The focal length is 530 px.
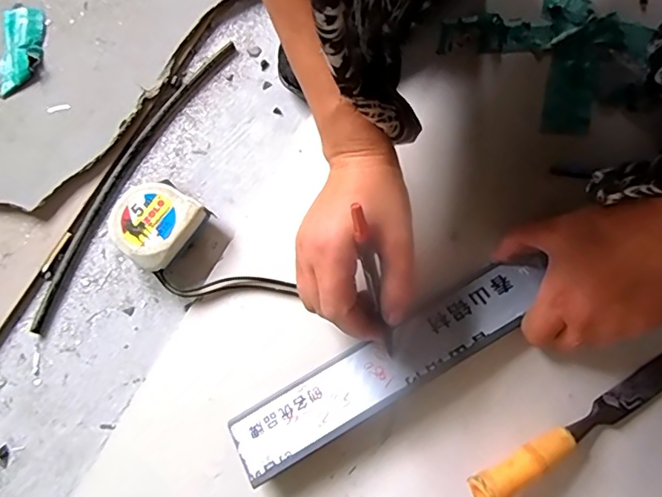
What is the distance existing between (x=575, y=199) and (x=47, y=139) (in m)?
0.463

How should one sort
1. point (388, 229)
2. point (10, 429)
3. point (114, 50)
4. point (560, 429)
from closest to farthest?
1. point (388, 229)
2. point (560, 429)
3. point (10, 429)
4. point (114, 50)

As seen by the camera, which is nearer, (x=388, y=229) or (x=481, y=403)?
(x=388, y=229)

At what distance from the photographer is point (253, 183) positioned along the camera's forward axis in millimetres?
472

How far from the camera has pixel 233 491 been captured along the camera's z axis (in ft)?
1.305

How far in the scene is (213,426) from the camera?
41.4 centimetres

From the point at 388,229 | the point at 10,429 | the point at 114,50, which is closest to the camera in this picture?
the point at 388,229

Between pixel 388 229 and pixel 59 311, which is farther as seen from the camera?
pixel 59 311

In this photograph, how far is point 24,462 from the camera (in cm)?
41.7

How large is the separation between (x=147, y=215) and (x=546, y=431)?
0.349 meters

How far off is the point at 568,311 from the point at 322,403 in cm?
18.6

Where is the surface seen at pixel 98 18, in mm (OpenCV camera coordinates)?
(-232, -230, 522)

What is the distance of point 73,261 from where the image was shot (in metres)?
0.457

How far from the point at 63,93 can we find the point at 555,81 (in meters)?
0.460

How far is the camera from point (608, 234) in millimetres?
358

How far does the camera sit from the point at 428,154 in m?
0.471

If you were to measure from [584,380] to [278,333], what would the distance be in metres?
0.236

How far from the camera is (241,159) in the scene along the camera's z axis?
1.580 feet

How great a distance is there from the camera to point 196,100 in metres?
0.501

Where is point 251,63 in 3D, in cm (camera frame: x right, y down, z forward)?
(-7.7, -18.0, 50.9)

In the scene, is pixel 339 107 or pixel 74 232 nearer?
pixel 339 107

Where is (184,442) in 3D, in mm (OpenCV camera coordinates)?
(-112, 148, 414)

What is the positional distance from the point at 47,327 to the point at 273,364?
0.193 meters
